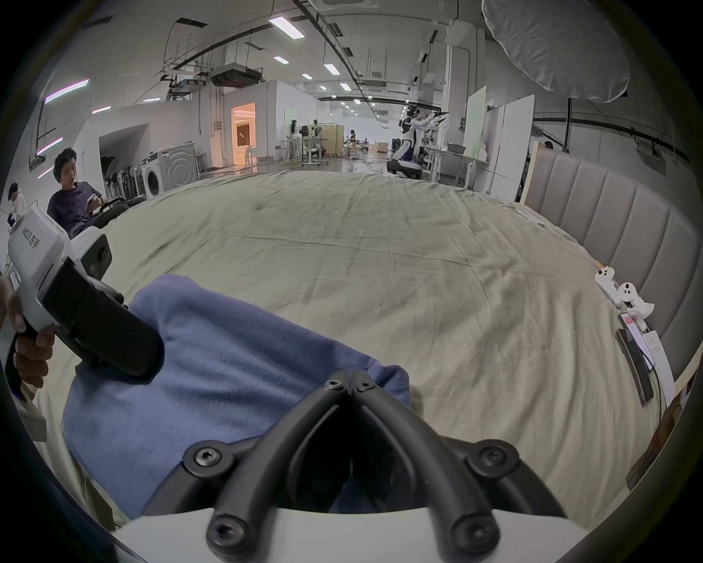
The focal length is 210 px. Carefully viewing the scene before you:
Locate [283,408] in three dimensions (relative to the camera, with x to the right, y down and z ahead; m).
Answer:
(-0.043, 0.080, 0.112)

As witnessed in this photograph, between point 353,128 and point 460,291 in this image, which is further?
point 353,128

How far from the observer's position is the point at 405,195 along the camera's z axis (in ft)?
1.863

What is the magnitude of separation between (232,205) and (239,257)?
28.2 centimetres

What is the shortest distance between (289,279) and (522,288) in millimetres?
314

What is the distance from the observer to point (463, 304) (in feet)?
0.667

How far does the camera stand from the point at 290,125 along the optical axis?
5592mm

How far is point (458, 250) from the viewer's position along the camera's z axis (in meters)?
0.306

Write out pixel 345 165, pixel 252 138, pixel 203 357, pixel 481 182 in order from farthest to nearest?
1. pixel 252 138
2. pixel 345 165
3. pixel 481 182
4. pixel 203 357

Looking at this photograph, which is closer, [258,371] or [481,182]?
[258,371]

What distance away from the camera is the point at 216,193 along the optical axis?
57.7 cm

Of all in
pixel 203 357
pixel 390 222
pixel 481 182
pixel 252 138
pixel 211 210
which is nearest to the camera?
pixel 203 357

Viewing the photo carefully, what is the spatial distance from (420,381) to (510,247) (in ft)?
1.227

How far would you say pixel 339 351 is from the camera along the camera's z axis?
0.466 ft

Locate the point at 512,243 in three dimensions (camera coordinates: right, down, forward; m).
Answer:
(0.346, -0.082, 0.358)

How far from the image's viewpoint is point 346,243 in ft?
0.959

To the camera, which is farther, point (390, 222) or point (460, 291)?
point (390, 222)

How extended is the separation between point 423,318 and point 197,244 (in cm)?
34.4

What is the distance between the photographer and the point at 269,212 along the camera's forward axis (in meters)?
0.394

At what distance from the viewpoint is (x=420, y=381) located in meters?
0.135

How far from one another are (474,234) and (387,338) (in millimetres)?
335

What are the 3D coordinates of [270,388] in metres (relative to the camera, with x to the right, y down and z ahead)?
(-0.055, 0.071, 0.120)

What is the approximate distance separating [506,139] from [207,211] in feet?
11.686
